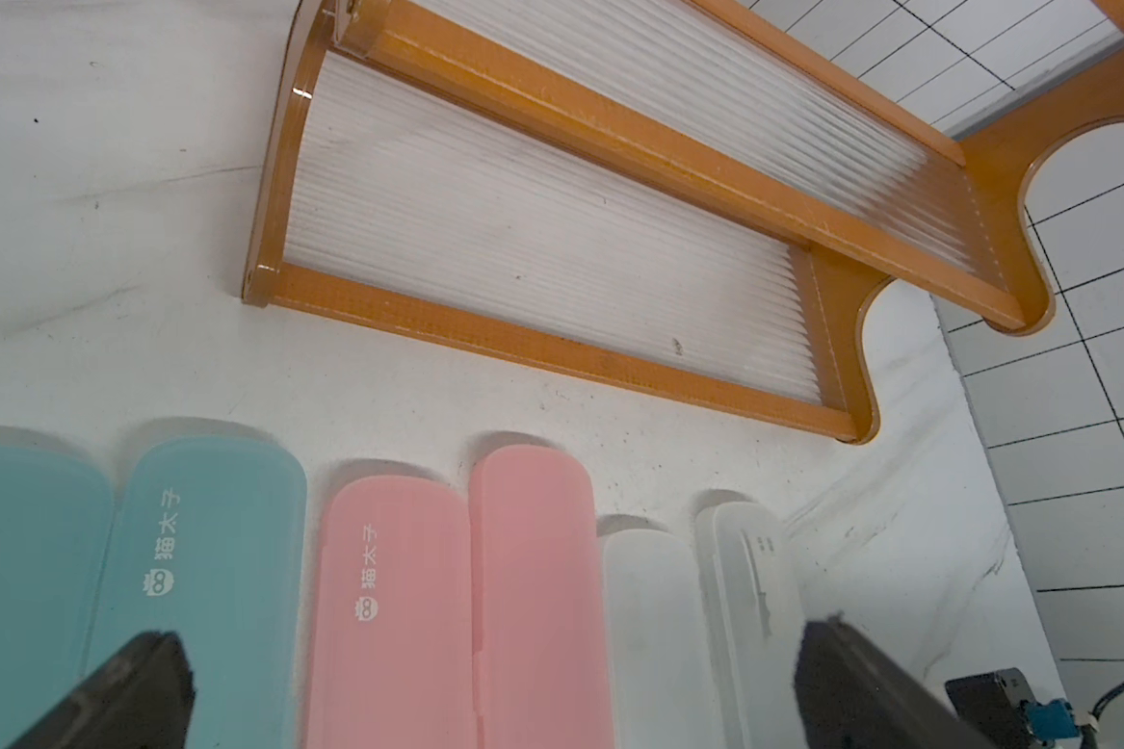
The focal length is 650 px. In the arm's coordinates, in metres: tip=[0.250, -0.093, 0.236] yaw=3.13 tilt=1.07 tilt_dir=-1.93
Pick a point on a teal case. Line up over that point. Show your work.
Teal case: pixel (201, 574)
Going straight down, the gripper lands at: (177, 658)
Error right in the image ≈ 0.000 m
Error up in the image ≈ 0.028 m
Image right, in the arm's axes = (cos(yaw), sin(yaw)) = (cos(3.13), sin(3.13)) = (-1.000, 0.012)
Image up, in the arm's axes = (-sin(yaw), cos(yaw)) = (-0.012, -1.000)
Move = error right * image right + error up * image up = 0.000 * (-1.000, 0.012) + 0.028 * (-0.012, -1.000) = (0.000, -0.028) m
Target = tip + move = (0.250, -0.093) + (0.000, -0.028) = (0.250, -0.121) m
Distance to move = sqrt(0.000^2 + (-0.028)^2) = 0.028 m
Lined up before the move (within 0.02 m)? 0.028 >= 0.02, so no
